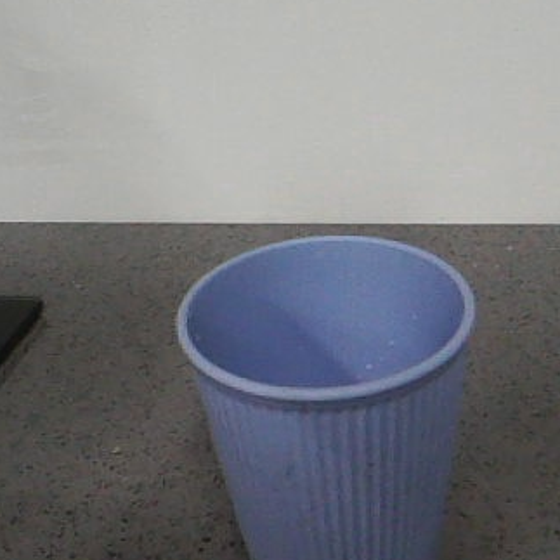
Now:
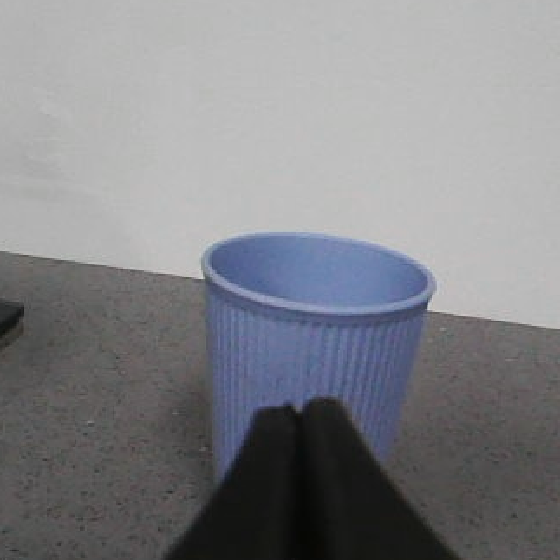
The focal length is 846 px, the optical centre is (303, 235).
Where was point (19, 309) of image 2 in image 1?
[36, 306]
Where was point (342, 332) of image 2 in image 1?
[353, 416]
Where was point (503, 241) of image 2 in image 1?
out of view
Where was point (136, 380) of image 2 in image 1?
[166, 380]
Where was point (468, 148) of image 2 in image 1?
[517, 31]
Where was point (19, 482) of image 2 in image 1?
[41, 551]
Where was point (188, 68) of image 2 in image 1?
out of view
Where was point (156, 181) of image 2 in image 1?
[165, 124]
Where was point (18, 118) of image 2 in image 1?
[1, 78]
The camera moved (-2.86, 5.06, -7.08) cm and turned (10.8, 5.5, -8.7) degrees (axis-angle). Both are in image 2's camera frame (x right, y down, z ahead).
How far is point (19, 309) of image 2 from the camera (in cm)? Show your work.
Same point in image 1: (36, 306)
Lens distortion: small
With the camera's turn undone = (36, 306) rotated by (-10.8, -5.5, 8.7) degrees = (-87, 425)
Parallax in y = 425 − 309 = 116 px
Pixels from centre = 425 − 235 = 190 px
Depth = (focal length × move down − pixels from centre × move ahead) / parallax = (846 × 5.06 − 190 × (-7.08)) / 116 = (4280.76 − (-1345.2)) / 116 = 5625.96 / 116 = 48.5 cm
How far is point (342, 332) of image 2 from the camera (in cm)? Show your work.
Same point in image 1: (353, 416)
Lens distortion: small
With the camera's turn undone = (353, 416) rotated by (-10.8, -5.5, 8.7) degrees = (230, 591)
Parallax in y = 591 − 332 = 259 px
Pixels from centre = 591 − 235 = 356 px
Depth = (focal length × move down − pixels from centre × move ahead) / parallax = (846 × 5.06 − 356 × (-7.08)) / 259 = (4280.76 − (-2520.48)) / 259 = 6801.24 / 259 = 26.3 cm
